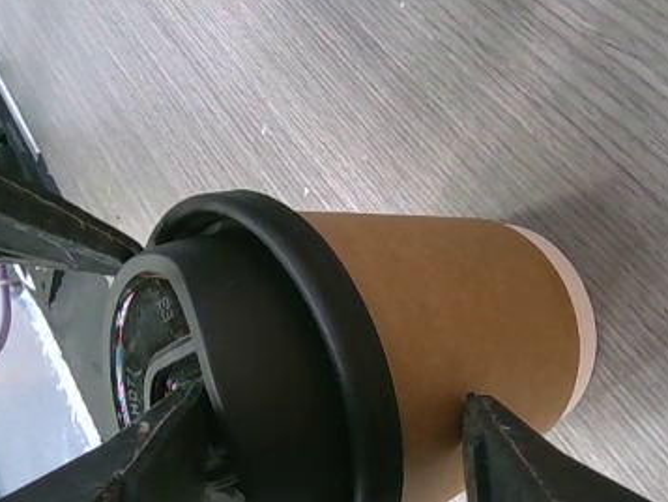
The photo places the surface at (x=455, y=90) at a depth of 219 mm.
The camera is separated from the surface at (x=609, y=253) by 185 mm.
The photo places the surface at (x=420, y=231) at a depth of 168 mm.
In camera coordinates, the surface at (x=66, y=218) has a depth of 151 mm.
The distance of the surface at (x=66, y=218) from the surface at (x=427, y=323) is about 76 mm.
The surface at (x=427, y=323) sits 143 mm from the camera.
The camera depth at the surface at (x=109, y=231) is 157 mm.
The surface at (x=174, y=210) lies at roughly 160 mm from the camera.
